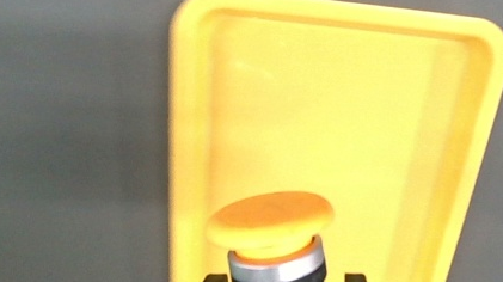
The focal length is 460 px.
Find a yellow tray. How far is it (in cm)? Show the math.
Pixel: (362, 105)
Edge pixels: (170, 151), (479, 165)
Apparent size = sqrt((479 - 170)^2 + (165 - 151)^2) = 309 px
True size ≈ 26.8 cm
Distance = focal length * true size / apparent size = 460 * 26.8 / 309 = 39.9 cm
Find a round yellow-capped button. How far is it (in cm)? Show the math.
Pixel: (274, 225)
Edge pixels: (207, 235), (332, 217)
Apparent size = sqrt((332 - 207)^2 + (235 - 217)^2) = 126 px
True size ≈ 3.8 cm
Distance = focal length * true size / apparent size = 460 * 3.8 / 126 = 13.9 cm
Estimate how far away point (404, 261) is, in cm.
48.2
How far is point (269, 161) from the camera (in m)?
0.420
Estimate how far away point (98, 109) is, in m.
0.390
